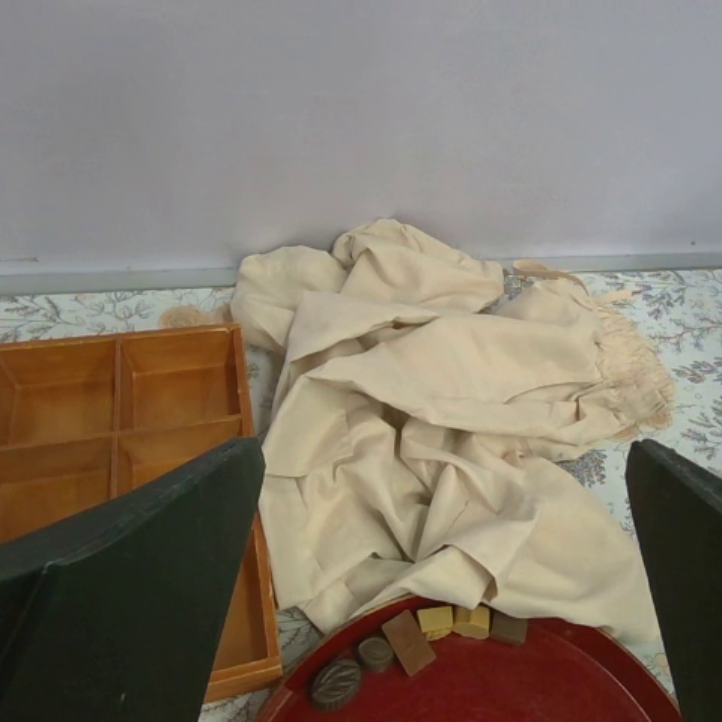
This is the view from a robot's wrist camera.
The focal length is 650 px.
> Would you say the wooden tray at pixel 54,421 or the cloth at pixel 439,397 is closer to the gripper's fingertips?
the cloth
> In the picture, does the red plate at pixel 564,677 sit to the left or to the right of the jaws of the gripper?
right
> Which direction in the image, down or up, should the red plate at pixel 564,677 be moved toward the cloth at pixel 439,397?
up
